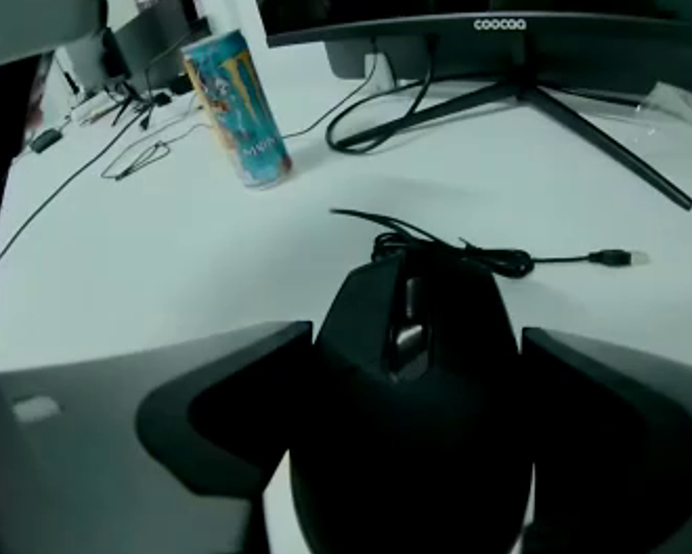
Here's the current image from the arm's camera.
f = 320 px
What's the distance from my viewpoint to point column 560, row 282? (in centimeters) approx. 15.9 cm
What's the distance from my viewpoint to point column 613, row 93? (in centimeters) approx. 22.6 cm
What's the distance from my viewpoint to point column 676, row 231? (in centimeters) approx. 14.0 cm
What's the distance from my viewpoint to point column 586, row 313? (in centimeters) approx. 14.4 cm
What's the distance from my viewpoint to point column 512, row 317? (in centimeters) approx. 15.9 cm
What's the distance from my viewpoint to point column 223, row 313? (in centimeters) approx. 22.5 cm
